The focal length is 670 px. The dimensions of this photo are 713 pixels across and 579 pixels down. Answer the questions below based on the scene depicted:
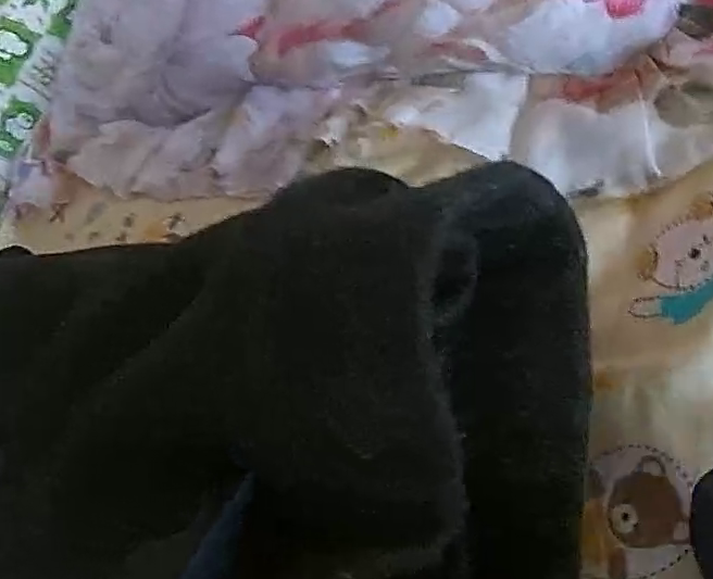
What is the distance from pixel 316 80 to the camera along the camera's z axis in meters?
0.252

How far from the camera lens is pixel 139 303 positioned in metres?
0.154

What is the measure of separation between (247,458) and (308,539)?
0.017m

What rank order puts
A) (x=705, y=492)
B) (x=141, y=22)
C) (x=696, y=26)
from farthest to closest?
(x=141, y=22) → (x=696, y=26) → (x=705, y=492)

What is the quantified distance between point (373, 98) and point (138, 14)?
0.154 m

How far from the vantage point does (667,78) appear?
17.1 cm

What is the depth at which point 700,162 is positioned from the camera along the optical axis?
153 mm

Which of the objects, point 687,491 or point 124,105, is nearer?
point 687,491

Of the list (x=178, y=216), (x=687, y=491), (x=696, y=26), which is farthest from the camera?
(x=178, y=216)

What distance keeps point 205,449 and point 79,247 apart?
23.8cm

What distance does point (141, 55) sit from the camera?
311mm

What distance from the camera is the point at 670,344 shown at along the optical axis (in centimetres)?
13.5

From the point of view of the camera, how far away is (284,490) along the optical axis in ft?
0.324

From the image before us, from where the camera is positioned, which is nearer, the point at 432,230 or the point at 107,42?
the point at 432,230

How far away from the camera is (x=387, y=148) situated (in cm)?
22.2

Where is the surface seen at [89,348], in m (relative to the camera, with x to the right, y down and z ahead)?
(-0.069, 0.015, 0.162)

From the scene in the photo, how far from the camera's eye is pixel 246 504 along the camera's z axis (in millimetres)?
103

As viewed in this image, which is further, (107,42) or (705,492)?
(107,42)

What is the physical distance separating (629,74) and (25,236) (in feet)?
1.149

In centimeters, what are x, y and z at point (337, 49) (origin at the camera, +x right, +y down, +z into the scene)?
(-0.9, -9.0, 24.1)

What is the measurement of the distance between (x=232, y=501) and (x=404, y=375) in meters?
0.035

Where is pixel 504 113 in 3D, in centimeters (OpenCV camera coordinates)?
(4.5, -5.5, 20.0)

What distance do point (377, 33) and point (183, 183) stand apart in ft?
0.367
